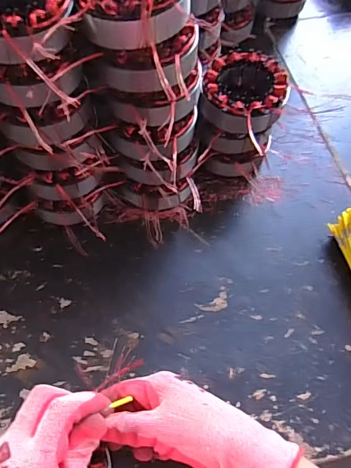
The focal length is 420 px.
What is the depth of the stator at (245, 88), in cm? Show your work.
Opposite edges: (202, 92), (288, 92)
Real span ≈ 9.0 cm
Span in the image = 288 − 202 = 86 px
Distance = focal length × real span / span in the image = 420 × 9.0 / 86 = 44.0 cm
